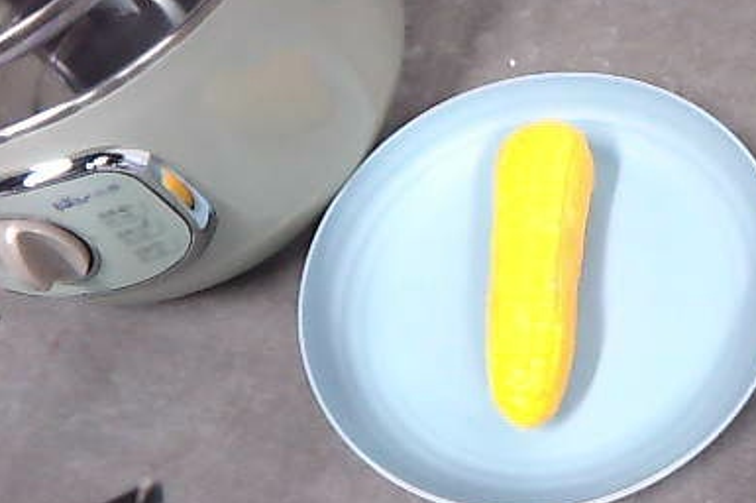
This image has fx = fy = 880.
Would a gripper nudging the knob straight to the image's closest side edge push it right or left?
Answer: Left
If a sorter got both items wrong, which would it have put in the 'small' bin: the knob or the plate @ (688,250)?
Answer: The plate
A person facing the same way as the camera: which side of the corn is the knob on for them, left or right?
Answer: Left
